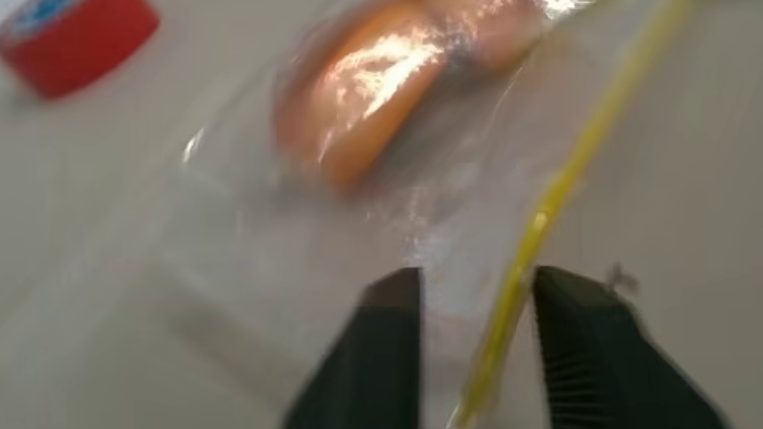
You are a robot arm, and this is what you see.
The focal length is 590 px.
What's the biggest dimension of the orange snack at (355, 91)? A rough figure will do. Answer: about 0.07 m
